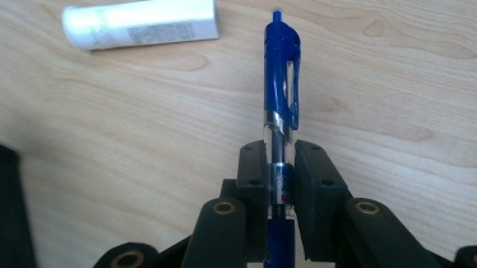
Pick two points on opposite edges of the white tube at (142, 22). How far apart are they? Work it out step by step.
Real span ≈ 9.1 cm
Endpoints: (63, 29), (216, 17)
Span in the image = √((216 − 63)² + (29 − 17)²) = 153 px
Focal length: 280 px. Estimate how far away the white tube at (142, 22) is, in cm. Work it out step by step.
Distance = focal length × real span / span in the image = 280 × 9.1 / 153 = 16.7 cm
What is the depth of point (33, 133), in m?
0.167
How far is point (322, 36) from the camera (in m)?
0.172
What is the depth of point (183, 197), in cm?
14.6
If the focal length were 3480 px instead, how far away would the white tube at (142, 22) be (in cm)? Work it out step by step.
Distance = focal length × real span / span in the image = 3480 × 9.1 / 153 = 207.0 cm
